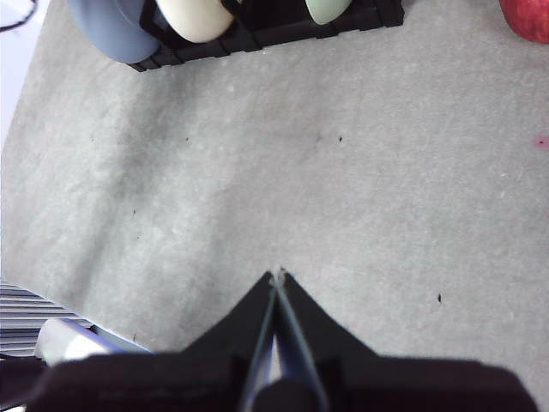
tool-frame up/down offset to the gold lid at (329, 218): Can't see any gold lid.
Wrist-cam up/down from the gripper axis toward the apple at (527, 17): Up.
